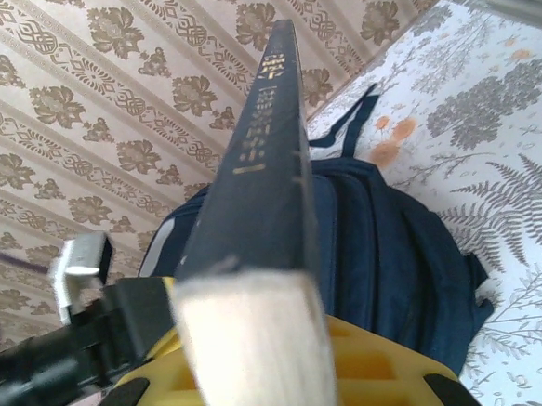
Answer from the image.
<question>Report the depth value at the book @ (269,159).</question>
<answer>The depth is 61 millimeters.</answer>
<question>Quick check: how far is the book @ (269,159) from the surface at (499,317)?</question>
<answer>Roughly 305 millimeters.</answer>
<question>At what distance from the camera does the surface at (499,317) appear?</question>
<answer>Approximately 284 millimeters.</answer>
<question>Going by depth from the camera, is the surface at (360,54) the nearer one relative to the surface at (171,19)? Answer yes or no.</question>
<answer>no</answer>
